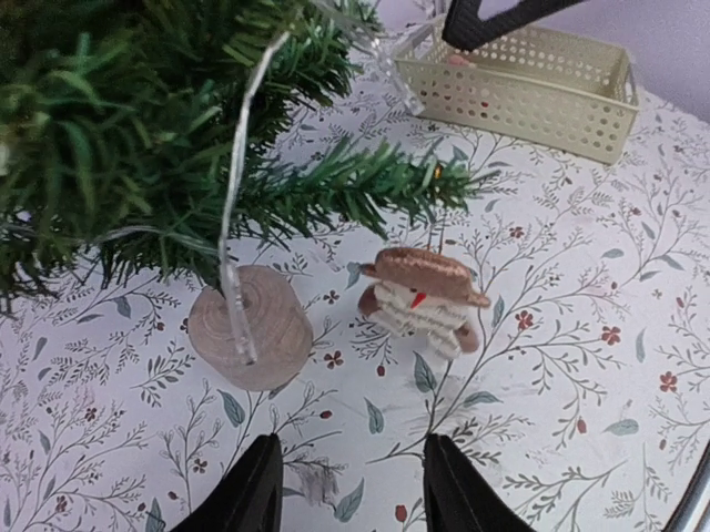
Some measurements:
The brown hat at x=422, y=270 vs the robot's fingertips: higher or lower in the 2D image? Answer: higher
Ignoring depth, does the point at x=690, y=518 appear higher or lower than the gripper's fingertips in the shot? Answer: lower
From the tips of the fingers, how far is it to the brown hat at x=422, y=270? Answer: 8.7 centimeters
